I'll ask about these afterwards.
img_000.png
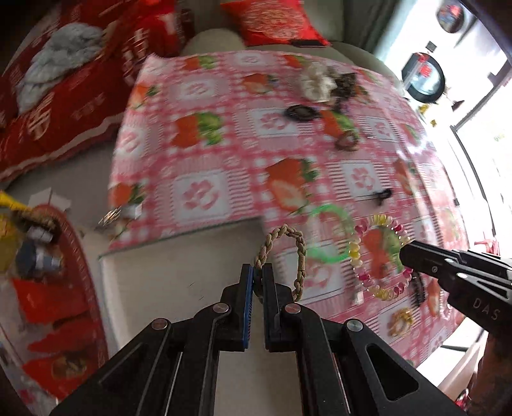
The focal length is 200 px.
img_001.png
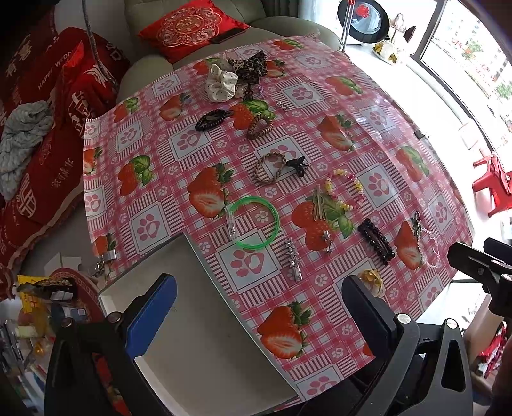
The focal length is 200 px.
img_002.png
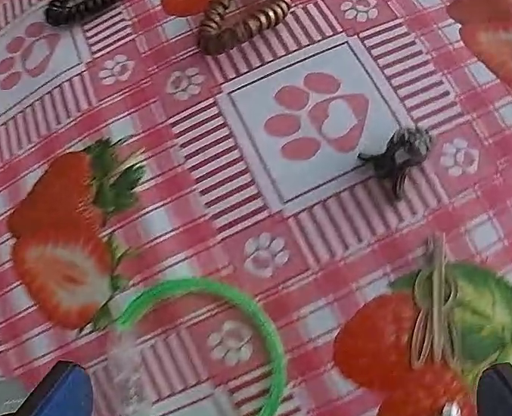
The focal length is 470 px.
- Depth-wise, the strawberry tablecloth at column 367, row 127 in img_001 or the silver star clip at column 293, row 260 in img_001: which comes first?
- Depth-wise, of the strawberry tablecloth at column 367, row 127 in img_001 and the silver star clip at column 293, row 260 in img_001, the nearer is the silver star clip.
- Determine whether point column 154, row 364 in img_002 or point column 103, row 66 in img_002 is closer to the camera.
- Between point column 154, row 364 in img_002 and point column 103, row 66 in img_002, the one more in the foreground is point column 154, row 364 in img_002.
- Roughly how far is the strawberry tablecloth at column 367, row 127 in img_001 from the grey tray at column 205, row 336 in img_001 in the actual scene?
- The vector from the strawberry tablecloth at column 367, row 127 in img_001 to the grey tray at column 205, row 336 in img_001 has a length of 47.0 centimeters.
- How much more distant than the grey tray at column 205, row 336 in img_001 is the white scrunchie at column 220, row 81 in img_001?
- The difference in camera distance, the white scrunchie at column 220, row 81 in img_001 minus the grey tray at column 205, row 336 in img_001, is 8.3 centimeters.
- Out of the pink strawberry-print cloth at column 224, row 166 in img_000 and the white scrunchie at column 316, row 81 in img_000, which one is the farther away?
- Out of the pink strawberry-print cloth at column 224, row 166 in img_000 and the white scrunchie at column 316, row 81 in img_000, the one further from the camera is the white scrunchie.
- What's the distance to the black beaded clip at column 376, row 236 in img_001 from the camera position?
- The depth of the black beaded clip at column 376, row 236 in img_001 is 26.8 centimeters.
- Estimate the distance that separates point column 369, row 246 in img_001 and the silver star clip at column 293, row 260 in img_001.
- The distance of point column 369, row 246 in img_001 from the silver star clip at column 293, row 260 in img_001 is about 12.3 centimeters.
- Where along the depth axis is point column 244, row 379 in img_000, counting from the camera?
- In camera coordinates, point column 244, row 379 in img_000 has a depth of 17.8 centimeters.
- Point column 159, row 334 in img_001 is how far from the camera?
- The scene depth at point column 159, row 334 in img_001 is 24.4 centimeters.
